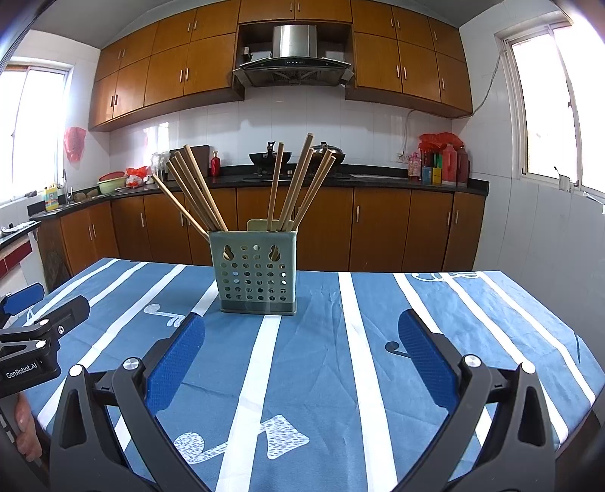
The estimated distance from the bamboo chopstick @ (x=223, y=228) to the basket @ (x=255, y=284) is 10.0 cm.
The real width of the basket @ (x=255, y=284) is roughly 12.9 cm.
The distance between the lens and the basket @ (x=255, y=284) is 35.8 cm.
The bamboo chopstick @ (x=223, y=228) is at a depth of 32.7 cm.
